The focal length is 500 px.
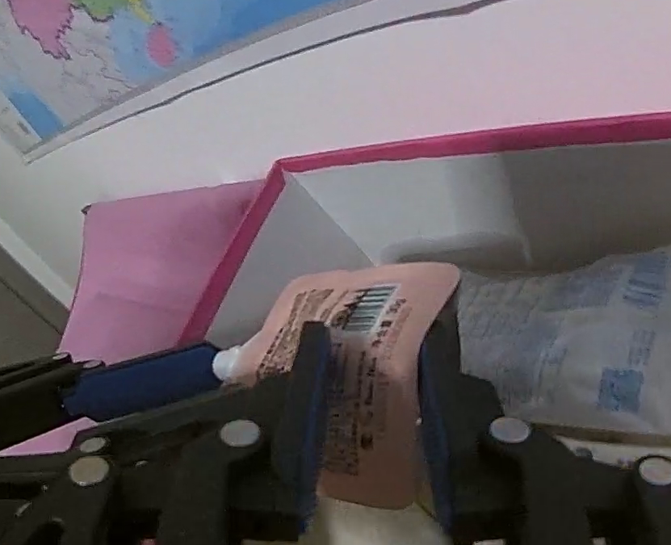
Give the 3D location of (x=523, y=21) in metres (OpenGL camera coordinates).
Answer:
(0.076, 0.101, -0.173)

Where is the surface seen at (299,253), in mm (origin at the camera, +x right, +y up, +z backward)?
(-18, 9, -247)

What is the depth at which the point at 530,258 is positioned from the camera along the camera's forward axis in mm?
217

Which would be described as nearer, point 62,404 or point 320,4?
point 62,404

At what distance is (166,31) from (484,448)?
295 millimetres

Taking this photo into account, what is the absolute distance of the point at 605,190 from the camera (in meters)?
0.158

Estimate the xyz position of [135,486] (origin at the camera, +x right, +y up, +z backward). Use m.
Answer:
(-0.034, -0.037, -0.074)

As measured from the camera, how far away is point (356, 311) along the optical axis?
13.8 centimetres

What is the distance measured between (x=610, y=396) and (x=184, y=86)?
1.006ft

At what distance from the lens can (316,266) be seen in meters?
0.256

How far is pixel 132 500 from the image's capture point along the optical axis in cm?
7.1

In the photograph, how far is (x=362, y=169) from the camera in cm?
21.1

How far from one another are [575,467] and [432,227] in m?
0.171

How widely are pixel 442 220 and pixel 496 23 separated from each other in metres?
0.091

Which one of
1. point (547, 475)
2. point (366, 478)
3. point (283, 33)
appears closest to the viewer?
point (547, 475)

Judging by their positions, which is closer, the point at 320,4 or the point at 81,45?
the point at 320,4

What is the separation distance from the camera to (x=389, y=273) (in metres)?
0.144

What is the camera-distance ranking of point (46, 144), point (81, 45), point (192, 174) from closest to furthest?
1. point (81, 45)
2. point (192, 174)
3. point (46, 144)

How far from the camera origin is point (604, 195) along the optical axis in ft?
0.529

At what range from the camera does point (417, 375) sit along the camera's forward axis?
11.3 centimetres

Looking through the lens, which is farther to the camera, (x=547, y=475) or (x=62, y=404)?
(x=62, y=404)

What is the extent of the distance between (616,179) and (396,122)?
0.134 meters

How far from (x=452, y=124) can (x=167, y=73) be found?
0.649 feet
